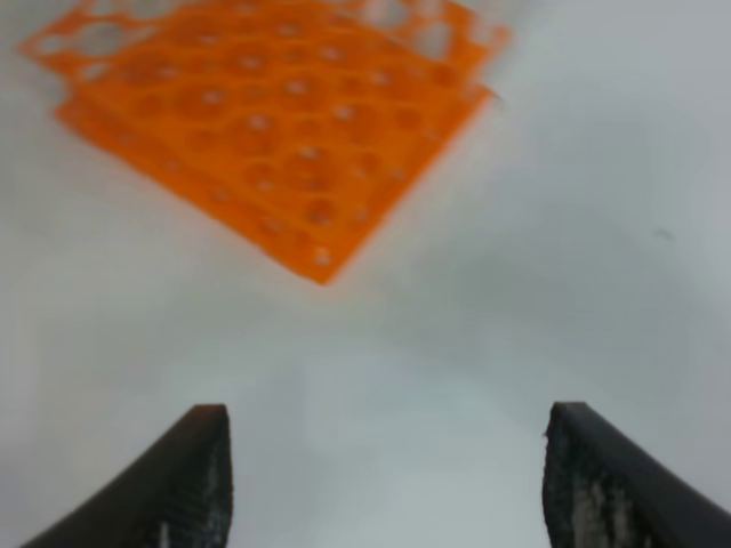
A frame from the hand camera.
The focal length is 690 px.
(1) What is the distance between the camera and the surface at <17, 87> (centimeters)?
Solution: 41.4 centimeters
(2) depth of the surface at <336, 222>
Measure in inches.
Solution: 13.3 inches
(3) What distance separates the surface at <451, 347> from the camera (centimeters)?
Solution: 35.2 centimeters
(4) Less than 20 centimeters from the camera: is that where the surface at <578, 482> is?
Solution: Yes
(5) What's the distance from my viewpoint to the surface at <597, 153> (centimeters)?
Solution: 42.3 centimeters
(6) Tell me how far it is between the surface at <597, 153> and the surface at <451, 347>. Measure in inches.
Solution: 6.4 inches
